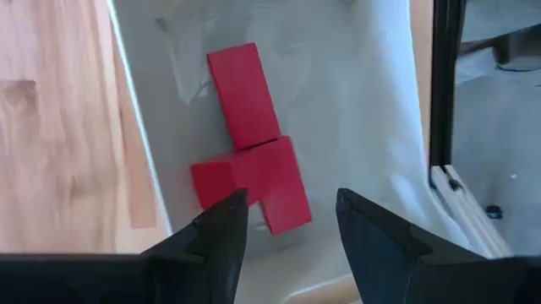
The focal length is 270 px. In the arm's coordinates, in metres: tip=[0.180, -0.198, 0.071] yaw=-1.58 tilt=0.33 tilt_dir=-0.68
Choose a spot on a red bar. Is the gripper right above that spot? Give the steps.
Red bar: at (243, 95)
Where the gripper would land: (267, 176)
Offset right in the picture ≈ -0.013 m
Offset up in the picture ≈ 0.051 m
Picture right, in the arm's axes = (cos(yaw), sin(yaw)) = (cos(-1.58), sin(-1.58)) = (-0.009, -1.000)
Picture up, in the arm's axes = (-sin(yaw), cos(yaw)) = (1.000, -0.009)
Move = offset right * picture right + offset up * picture up = -0.013 * (-0.009, -1.000) + 0.051 * (1.000, -0.009) = (0.051, 0.013) m
New position = tip + move = (0.180, -0.198) + (0.051, 0.013) = (0.231, -0.185) m
Length of the move = sqrt(0.051^2 + 0.013^2) = 0.053 m
Lined up (within 0.02 m)? 0.053 >= 0.02, so no
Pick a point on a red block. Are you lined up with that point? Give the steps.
Red block: at (258, 176)
Where the gripper would land: (267, 176)
Offset right in the picture ≈ -0.006 m
Offset up in the picture ≈ 0.000 m
Picture right, in the arm's axes = (cos(yaw), sin(yaw)) = (cos(-1.58), sin(-1.58)) = (-0.009, -1.000)
Picture up, in the arm's axes = (-sin(yaw), cos(yaw)) = (1.000, -0.009)
Move = offset right * picture right + offset up * picture up = -0.006 * (-0.009, -1.000) + 0.000 * (1.000, -0.009) = (0.000, 0.006) m
New position = tip + move = (0.180, -0.198) + (0.000, 0.006) = (0.180, -0.192) m
Length of the move = sqrt(0.000^2 + 0.006^2) = 0.006 m
Lined up (within 0.02 m)? 0.006 < 0.02, so yes
